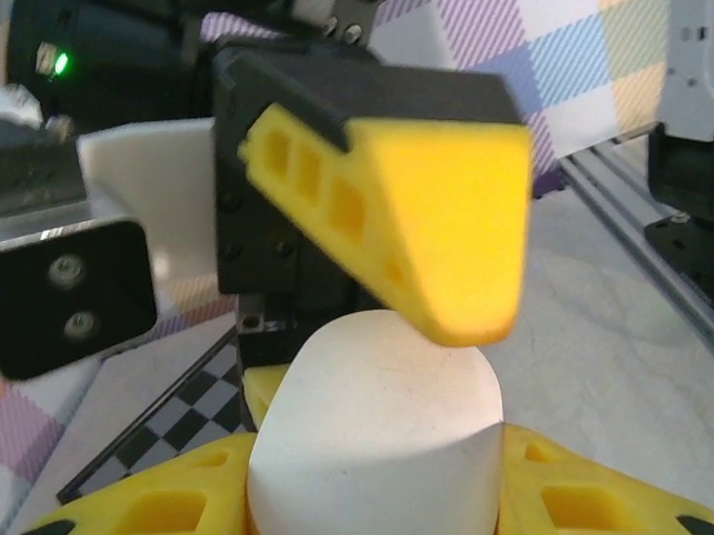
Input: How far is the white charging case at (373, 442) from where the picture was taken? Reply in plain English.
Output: Roughly 0.075m from the viewpoint.
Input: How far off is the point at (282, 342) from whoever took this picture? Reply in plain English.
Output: Around 0.160m.
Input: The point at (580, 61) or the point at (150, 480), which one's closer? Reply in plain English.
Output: Looks like the point at (150, 480).
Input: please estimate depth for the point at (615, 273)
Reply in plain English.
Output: Somewhere near 0.475m.
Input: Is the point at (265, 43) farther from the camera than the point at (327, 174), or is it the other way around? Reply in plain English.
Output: The point at (265, 43) is further.
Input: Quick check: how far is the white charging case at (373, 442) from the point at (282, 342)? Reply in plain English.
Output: Roughly 0.089m in a straight line.
